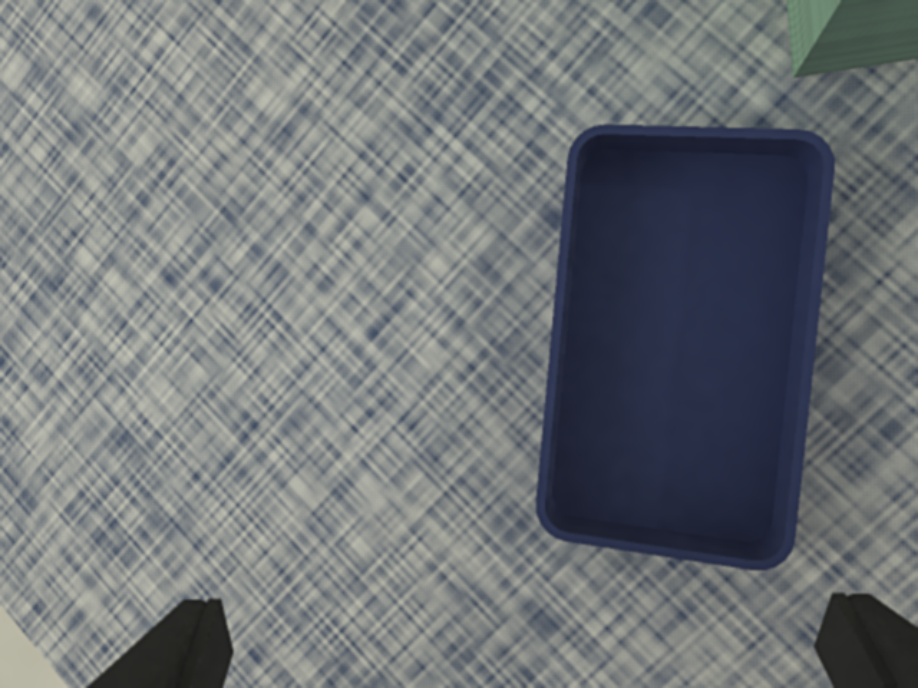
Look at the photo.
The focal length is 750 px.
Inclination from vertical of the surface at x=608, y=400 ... 90 degrees
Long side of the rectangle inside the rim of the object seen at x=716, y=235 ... 8 cm
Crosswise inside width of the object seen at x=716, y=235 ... 4 cm
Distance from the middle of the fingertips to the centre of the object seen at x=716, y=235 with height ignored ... 5 cm
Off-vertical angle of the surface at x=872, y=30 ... 0 degrees
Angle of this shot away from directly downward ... 13 degrees
